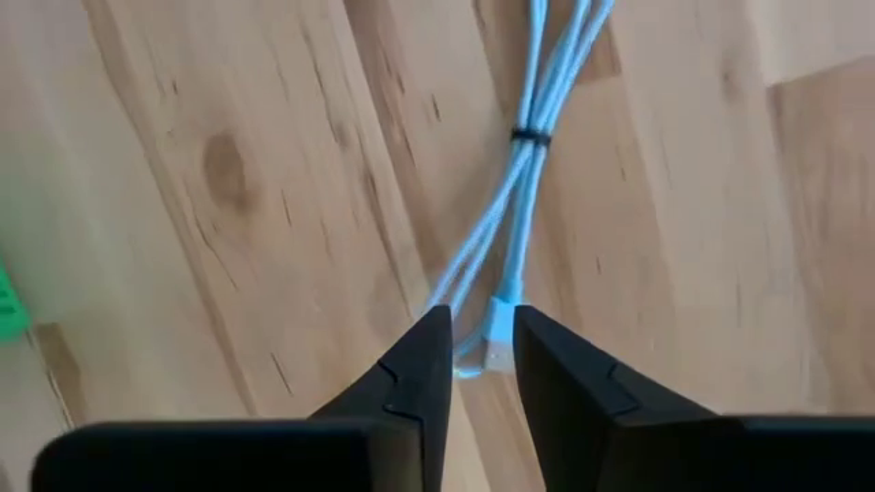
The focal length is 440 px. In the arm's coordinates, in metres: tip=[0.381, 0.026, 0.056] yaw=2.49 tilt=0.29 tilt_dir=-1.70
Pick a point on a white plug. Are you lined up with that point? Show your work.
White plug: at (498, 328)
Where the gripper would land: (497, 280)
Error right in the image ≈ 0.001 m
Error up in the image ≈ -0.018 m
Image right, in the arm's axes = (cos(yaw), sin(yaw)) = (cos(2.49), sin(2.49)) = (-0.795, 0.606)
Image up, in the arm's axes = (-sin(yaw), cos(yaw)) = (-0.606, -0.795)
Move = error right × image right + error up × image up = 0.001 × (-0.795, 0.606) + (-0.018) × (-0.606, -0.795) = (0.010, 0.015) m
Goal = tip + move = (0.381, 0.026) + (0.010, 0.015) = (0.391, 0.041) m
Distance to move = √(0.010² + 0.015²) = 0.018 m
Lined up (within 0.02 m)? 0.018 < 0.02, so yes
